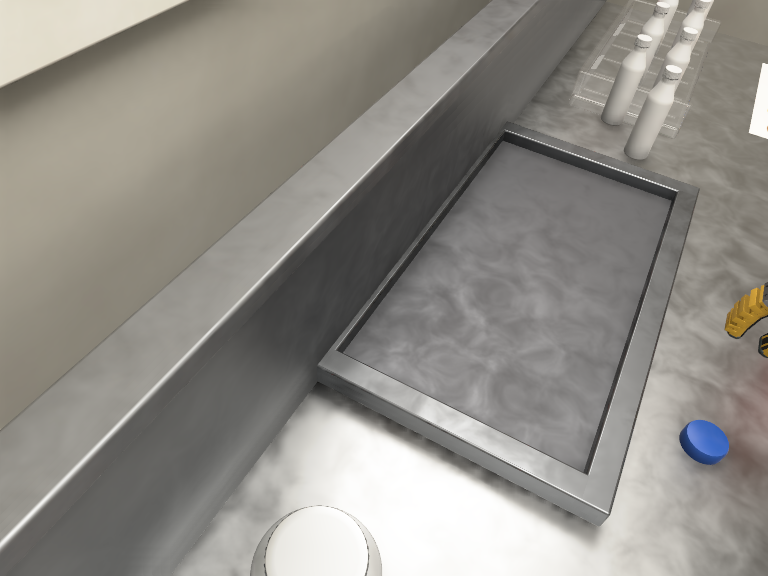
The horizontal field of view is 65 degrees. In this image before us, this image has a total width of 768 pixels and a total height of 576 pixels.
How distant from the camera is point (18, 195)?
0.602 m

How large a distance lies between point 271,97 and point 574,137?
74.5 centimetres

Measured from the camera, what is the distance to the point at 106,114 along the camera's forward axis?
25.94 inches

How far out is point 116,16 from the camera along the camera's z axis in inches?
22.74

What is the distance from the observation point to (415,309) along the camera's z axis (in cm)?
94.0

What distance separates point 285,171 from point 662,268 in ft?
2.192

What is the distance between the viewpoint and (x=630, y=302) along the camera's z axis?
39.02 inches

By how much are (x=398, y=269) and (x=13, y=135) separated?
555 mm

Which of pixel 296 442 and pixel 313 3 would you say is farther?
pixel 313 3

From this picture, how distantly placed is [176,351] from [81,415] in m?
0.080

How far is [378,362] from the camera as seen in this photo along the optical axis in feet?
2.838

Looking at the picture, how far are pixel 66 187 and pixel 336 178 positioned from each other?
0.960ft

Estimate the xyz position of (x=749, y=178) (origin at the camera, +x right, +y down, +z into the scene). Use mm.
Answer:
(794, -238, 1309)

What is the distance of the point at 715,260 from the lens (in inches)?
43.81

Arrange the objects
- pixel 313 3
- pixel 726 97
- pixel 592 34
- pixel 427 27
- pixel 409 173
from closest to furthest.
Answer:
pixel 409 173
pixel 313 3
pixel 427 27
pixel 726 97
pixel 592 34

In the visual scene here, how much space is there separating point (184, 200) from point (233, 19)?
0.814 feet

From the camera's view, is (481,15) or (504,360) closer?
(504,360)

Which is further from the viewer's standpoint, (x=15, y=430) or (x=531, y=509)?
(x=531, y=509)

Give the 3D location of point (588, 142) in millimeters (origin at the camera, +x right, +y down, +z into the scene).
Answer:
(459, -327, 1353)

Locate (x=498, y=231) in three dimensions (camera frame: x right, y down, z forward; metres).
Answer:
(0.206, -0.102, 1.085)

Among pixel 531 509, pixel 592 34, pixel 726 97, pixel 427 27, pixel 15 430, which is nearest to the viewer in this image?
pixel 15 430

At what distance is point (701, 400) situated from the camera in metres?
0.893

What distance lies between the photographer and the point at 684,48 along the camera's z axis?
134.4 cm
